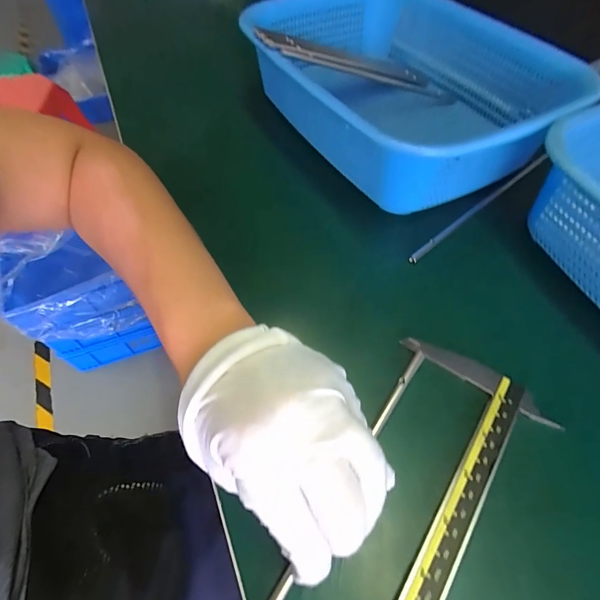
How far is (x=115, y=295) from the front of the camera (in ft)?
2.557

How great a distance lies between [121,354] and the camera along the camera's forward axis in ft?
3.166

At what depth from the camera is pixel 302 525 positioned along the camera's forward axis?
14.8 centimetres

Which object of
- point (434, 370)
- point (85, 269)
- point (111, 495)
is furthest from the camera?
point (85, 269)

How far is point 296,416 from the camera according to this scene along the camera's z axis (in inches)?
5.66

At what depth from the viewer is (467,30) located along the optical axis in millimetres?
328

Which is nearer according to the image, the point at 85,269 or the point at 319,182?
the point at 319,182

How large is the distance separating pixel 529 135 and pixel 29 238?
36.12 inches

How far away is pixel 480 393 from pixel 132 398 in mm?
1004

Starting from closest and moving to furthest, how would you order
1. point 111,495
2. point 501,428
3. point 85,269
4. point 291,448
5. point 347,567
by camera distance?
point 291,448 < point 347,567 < point 501,428 < point 111,495 < point 85,269

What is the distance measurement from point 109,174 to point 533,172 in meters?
0.345

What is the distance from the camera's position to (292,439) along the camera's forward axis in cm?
14.2

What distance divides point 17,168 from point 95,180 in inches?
1.58

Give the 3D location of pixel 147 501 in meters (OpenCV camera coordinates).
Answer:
(-0.130, 0.171, 0.305)

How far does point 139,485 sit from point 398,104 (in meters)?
0.451

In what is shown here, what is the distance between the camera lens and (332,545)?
0.505 feet

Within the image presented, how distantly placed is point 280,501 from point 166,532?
0.689 ft

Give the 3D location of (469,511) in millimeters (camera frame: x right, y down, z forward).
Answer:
(83, 105, 181)

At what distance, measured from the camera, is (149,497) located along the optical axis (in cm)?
30.8

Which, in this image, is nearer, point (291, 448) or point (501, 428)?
point (291, 448)

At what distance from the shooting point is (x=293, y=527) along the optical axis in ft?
0.485

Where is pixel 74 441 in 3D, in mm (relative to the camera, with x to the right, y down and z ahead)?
(-228, 143, 359)

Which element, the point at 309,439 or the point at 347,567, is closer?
the point at 309,439
